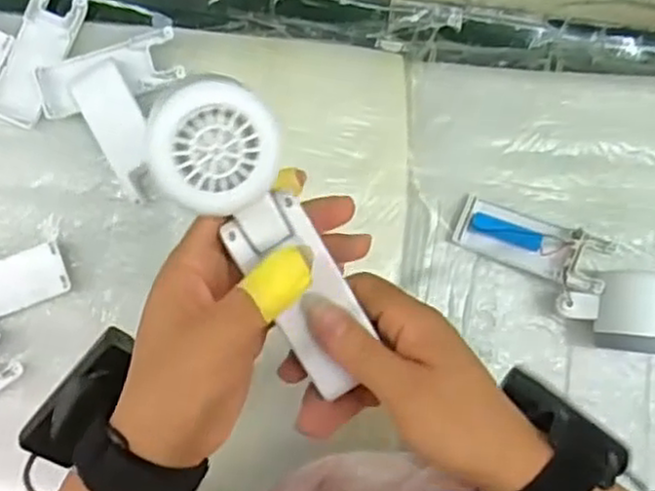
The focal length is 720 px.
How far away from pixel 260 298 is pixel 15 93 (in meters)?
0.318

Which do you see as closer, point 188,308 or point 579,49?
point 188,308

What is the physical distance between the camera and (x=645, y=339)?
500 mm

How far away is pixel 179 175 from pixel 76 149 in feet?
0.838

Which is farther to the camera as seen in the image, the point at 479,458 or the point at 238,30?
the point at 238,30

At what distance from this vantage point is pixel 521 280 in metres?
0.537

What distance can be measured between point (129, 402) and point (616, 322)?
13.46 inches

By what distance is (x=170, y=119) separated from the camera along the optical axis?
29.6 cm

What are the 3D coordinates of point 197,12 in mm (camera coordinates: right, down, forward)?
(-99, -178, 545)

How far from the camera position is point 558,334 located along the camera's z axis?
534mm

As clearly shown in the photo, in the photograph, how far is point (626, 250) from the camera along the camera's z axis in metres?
0.542

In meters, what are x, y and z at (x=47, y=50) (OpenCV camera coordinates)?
(-0.206, -0.144, 0.520)

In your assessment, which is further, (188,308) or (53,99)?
(53,99)

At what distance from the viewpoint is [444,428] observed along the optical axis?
32.7 cm

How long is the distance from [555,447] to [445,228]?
230mm

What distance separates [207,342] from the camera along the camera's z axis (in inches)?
12.21

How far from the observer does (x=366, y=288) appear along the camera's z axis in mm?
367

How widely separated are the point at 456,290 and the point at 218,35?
0.257 m

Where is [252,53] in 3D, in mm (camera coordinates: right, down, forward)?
(-56, -143, 535)

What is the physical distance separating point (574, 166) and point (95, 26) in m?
0.371

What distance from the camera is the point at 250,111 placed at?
0.303 metres
